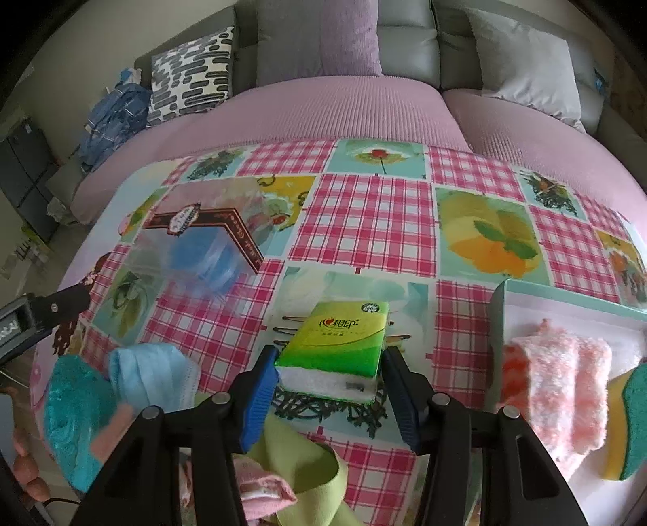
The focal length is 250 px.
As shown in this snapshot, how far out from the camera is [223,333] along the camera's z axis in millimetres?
181

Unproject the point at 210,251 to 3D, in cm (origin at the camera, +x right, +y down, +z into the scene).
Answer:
(-8.1, -2.4, 15.7)

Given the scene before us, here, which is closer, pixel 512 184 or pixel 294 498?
pixel 294 498

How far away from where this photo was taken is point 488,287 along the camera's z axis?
0.167 meters

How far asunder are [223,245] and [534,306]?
9.11 inches

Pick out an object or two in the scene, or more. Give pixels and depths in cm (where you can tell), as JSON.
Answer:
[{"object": "sponge", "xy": [631, 421]}, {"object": "green tissue pack", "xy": [339, 336], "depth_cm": 11.7}, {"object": "green cloth", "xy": [299, 465], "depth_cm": 11.4}, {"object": "light blue cloth", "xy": [153, 376], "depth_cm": 11.6}, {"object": "pink fluffy cloth", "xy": [557, 380]}, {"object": "teal tray", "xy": [566, 295]}]

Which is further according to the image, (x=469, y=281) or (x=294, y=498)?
(x=469, y=281)

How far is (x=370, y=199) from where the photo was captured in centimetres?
23.4

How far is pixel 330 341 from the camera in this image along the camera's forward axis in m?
0.114

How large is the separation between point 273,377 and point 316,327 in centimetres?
3.4

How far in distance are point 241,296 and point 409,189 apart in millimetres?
195

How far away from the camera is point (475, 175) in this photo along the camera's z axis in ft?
0.779

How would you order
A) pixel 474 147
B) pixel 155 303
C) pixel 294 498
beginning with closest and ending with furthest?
pixel 294 498 < pixel 155 303 < pixel 474 147

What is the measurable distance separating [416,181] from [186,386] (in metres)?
0.286

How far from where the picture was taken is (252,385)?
0.282ft

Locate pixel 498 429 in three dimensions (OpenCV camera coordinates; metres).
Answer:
(0.057, 0.048, 0.058)

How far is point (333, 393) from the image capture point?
108 millimetres

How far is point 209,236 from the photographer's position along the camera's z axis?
15.4 cm
